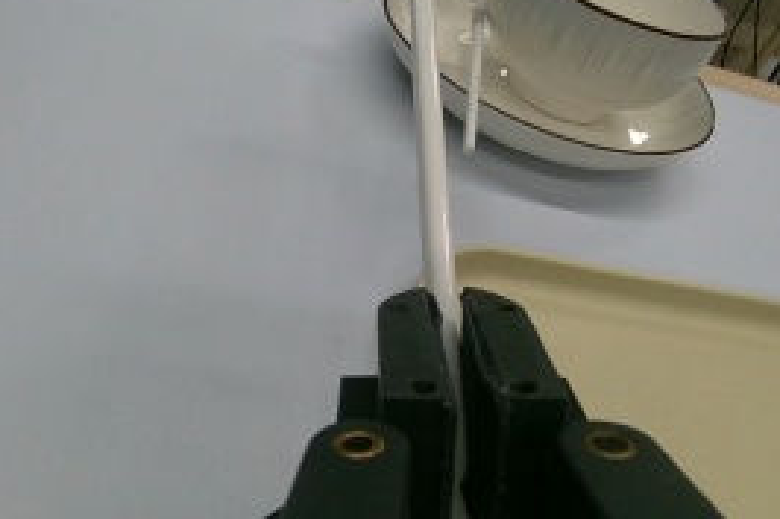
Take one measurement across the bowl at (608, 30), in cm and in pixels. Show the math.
Physical size ≈ 9.6 cm
Edge pixels: (497, 39), (719, 39)
Apparent size = 719 - 497 = 222 px
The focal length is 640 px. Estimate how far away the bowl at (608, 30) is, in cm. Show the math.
Depth = focal length · physical size / apparent size = 640 · 9.6 / 222 = 27.7 cm
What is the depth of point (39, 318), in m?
0.181
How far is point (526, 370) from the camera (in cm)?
8.4
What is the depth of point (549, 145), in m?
0.273
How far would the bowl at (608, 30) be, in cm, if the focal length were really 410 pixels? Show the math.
Depth = focal length · physical size / apparent size = 410 · 9.6 / 222 = 17.7 cm
